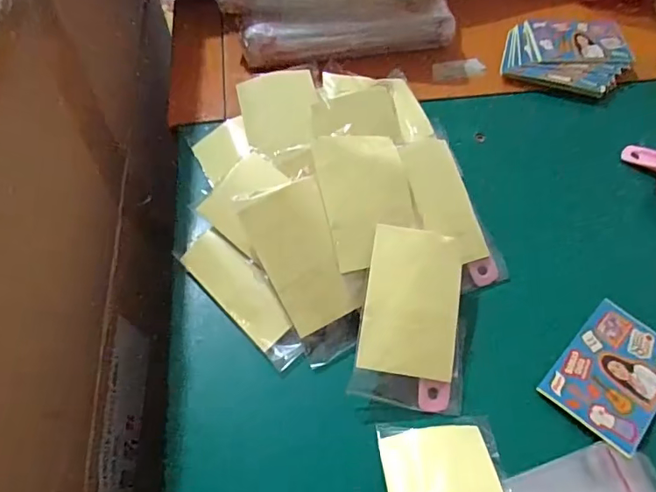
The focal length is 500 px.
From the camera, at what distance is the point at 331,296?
0.323m

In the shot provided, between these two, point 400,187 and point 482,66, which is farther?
point 482,66

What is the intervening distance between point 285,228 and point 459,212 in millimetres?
125

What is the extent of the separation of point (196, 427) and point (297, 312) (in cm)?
9.0

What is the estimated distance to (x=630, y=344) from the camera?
32.1 cm

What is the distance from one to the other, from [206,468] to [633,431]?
25.1 cm

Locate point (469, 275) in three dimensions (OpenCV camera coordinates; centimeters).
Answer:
(10.0, 2.1, 34.8)

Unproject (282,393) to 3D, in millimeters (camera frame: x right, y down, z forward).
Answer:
(-28, 92, 312)

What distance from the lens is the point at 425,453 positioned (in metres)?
0.278

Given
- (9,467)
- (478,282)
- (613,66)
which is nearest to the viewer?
(9,467)

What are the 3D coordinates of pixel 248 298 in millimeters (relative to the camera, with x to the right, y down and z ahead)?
(-53, 35, 336)

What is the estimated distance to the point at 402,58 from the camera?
471mm

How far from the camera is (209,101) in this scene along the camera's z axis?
0.447 metres

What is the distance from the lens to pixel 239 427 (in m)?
0.301

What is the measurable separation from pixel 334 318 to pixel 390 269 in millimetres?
48

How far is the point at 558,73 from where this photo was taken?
17.45 inches

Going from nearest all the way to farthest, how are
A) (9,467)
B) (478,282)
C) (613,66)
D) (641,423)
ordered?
(9,467)
(641,423)
(478,282)
(613,66)

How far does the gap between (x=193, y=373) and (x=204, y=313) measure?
0.040 meters

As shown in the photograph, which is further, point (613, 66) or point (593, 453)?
point (613, 66)

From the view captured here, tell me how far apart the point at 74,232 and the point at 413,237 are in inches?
9.20

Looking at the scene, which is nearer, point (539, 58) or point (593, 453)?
point (593, 453)

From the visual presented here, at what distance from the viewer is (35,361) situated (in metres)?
0.297

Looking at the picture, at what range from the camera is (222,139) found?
0.418 meters
